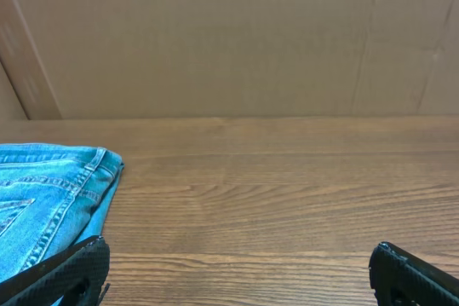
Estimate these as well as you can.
Operator: How far forward is the waistband at (x=5, y=153), measured from the fingertips along where the gripper points?
Options: 588 millimetres | 268 millimetres | 1287 millimetres
Robot: 268 millimetres
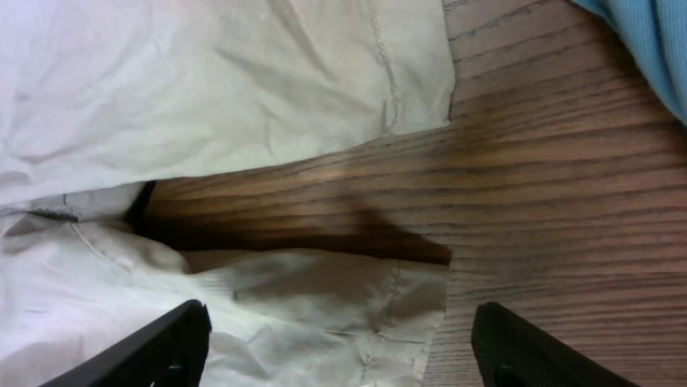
Operator: How far forward is the cloth at (x=647, y=20), measured from the fingertips along where the gripper points?
Options: 53 millimetres | 34 millimetres
Robot: 53 millimetres
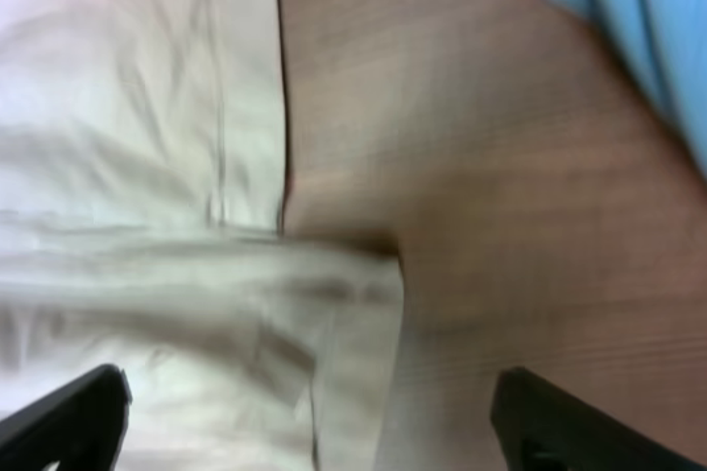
Operator: How far forward is the cloth at (x=670, y=33), measured from the fingertips along where the gripper points?
Options: 132 millimetres | 78 millimetres | 225 millimetres | 46 millimetres
Robot: 78 millimetres
